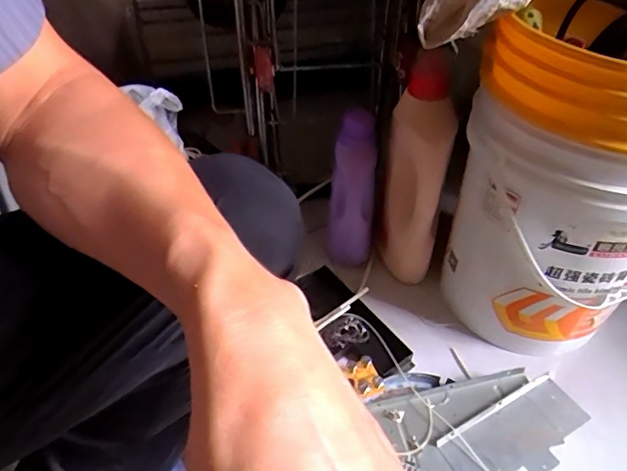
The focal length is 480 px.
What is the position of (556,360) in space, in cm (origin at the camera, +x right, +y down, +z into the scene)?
(37.9, 19.4, 74.6)

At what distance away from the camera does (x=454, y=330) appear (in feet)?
2.558

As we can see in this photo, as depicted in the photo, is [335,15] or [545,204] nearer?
[545,204]

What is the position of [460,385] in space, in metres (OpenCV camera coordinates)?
(0.207, 0.210, 0.672)

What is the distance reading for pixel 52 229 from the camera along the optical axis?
0.898 ft

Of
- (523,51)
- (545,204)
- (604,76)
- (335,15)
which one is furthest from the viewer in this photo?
(335,15)

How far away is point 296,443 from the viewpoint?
0.163 meters

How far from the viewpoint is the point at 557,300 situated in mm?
638

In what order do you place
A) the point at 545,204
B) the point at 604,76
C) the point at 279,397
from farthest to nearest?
the point at 545,204, the point at 604,76, the point at 279,397

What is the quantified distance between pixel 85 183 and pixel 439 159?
532mm

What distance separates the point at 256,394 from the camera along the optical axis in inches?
6.68

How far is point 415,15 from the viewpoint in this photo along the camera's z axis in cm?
83.2

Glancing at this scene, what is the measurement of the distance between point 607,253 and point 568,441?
245mm

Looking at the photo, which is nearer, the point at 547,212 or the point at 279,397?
the point at 279,397

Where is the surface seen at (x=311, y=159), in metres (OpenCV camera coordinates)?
(-0.004, -0.153, 0.962)

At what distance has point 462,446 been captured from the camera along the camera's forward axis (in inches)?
24.20

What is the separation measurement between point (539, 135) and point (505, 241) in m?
0.163

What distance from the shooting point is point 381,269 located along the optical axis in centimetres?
88.7

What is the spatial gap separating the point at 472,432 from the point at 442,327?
18.8 centimetres

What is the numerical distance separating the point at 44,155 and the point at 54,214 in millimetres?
33

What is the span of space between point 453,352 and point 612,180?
1.174 feet

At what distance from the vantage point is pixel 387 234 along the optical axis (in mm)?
869

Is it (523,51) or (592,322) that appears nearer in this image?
(523,51)
